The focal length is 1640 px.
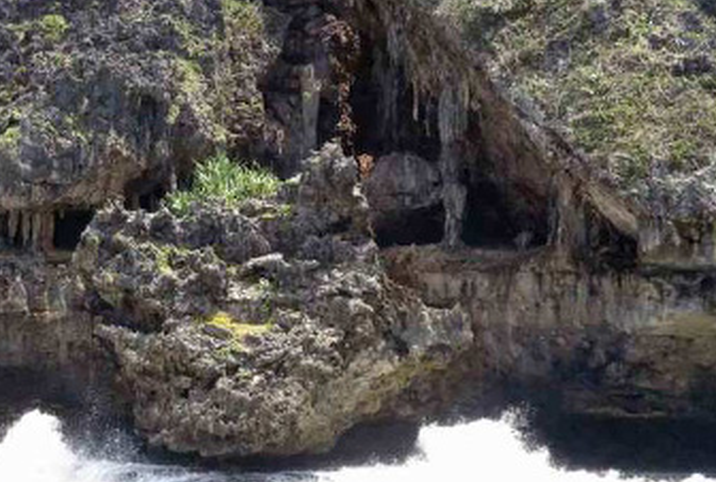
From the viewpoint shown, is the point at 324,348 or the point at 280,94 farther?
the point at 280,94

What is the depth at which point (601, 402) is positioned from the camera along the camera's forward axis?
113ft

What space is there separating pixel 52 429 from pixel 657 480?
1285cm

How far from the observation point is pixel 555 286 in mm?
33145

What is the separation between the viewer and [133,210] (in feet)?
112

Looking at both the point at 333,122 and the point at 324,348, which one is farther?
the point at 333,122

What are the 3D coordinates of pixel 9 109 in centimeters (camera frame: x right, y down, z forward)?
(-737, -277, 3437)

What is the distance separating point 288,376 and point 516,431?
6128 millimetres

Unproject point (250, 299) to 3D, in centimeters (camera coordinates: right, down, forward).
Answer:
(-207, 113, 3158)

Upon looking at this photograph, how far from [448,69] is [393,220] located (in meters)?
3.77

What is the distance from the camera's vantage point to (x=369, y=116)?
37.3 meters

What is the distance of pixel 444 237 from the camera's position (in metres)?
35.2

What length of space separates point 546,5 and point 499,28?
40.6 inches

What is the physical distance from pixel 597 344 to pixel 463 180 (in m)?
4.55

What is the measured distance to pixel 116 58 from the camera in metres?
34.7

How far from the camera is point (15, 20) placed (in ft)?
119

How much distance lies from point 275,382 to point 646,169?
791cm

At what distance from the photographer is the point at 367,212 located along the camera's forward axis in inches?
1281

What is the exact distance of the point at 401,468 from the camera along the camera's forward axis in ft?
107

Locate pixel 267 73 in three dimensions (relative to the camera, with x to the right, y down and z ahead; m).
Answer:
(-2.04, -3.76, 36.83)
